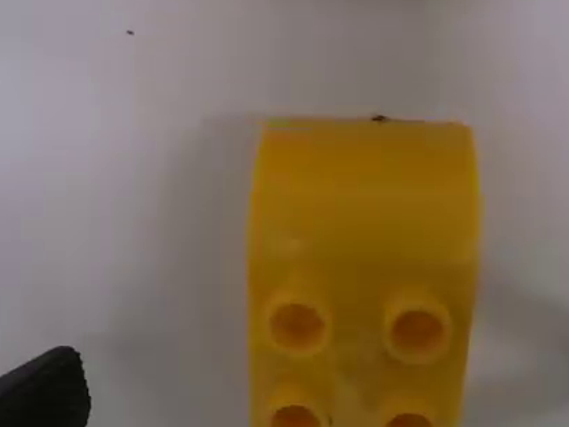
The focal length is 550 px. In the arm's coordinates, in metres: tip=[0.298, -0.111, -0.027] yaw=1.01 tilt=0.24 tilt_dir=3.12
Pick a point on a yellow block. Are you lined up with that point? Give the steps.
Yellow block: pixel (365, 300)
Going straight down, the gripper lands at: (349, 375)
Error right in the picture ≈ 0.004 m
Error up in the picture ≈ 0.022 m
Picture right, in the arm's axes = (cos(yaw), sin(yaw)) = (cos(1.01), sin(1.01)) = (0.532, 0.847)
Picture up, in the arm's axes = (-sin(yaw), cos(yaw)) = (-0.847, 0.532)
Move = error right × picture right + error up × picture up = 0.004 × (0.532, 0.847) + 0.022 × (-0.847, 0.532) = (-0.017, 0.015) m
Goal = tip + move = (0.298, -0.111) + (-0.017, 0.015) = (0.281, -0.096) m
Length of the move = √((-0.017)² + 0.015²) = 0.023 m
Lined up (within 0.02 m)? 0.023 ≥ 0.02, so no
